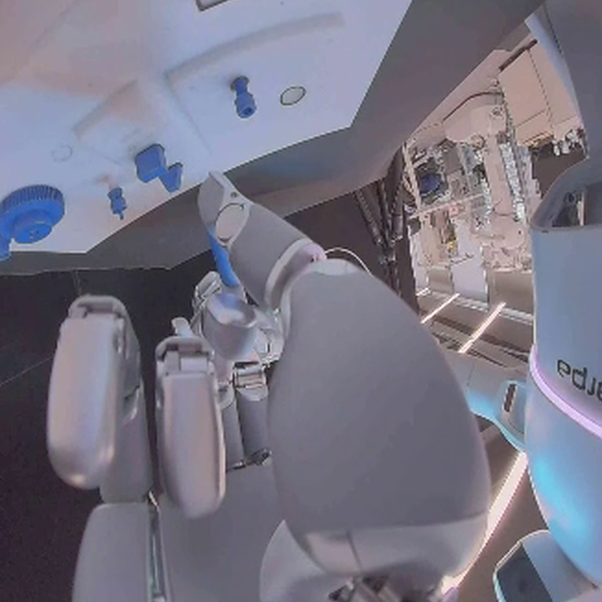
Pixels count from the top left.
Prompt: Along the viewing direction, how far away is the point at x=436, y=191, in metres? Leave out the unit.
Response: 2.783

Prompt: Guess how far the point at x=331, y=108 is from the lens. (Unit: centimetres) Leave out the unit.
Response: 21.9

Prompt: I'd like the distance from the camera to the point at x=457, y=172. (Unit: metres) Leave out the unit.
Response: 2.655

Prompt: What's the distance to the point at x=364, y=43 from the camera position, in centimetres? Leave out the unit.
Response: 14.2

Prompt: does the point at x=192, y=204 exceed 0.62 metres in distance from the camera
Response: No.

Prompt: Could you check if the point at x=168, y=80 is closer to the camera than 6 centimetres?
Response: No.

